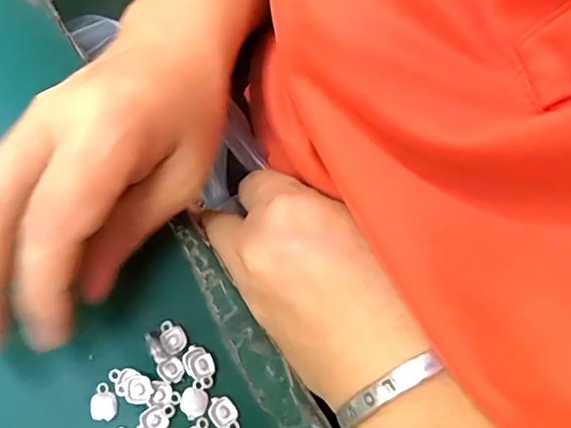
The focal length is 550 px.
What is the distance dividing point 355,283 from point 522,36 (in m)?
0.092

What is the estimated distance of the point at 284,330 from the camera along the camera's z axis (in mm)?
217

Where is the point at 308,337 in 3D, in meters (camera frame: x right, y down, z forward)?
(0.006, 0.044, 0.208)

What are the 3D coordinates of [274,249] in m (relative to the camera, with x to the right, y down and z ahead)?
(-0.005, 0.013, 0.211)

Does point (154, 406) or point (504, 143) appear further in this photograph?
point (154, 406)

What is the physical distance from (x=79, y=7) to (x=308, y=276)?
3.456 ft

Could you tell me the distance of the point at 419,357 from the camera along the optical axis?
192 millimetres

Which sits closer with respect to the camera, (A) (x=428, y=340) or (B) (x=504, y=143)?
(B) (x=504, y=143)

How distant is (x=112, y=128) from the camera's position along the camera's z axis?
0.550 feet

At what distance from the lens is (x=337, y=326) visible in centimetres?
20.1

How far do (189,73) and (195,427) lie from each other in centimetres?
13.1

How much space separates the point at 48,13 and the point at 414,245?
0.214 m

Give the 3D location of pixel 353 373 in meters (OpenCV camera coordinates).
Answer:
(0.021, 0.053, 0.197)

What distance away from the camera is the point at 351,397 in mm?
200

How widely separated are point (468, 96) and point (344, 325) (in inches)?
3.31

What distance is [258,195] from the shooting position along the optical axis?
23.3cm

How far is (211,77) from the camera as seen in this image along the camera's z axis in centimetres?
20.6

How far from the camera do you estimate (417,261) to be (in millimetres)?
187

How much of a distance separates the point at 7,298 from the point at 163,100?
0.267ft

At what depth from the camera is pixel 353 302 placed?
0.658 feet
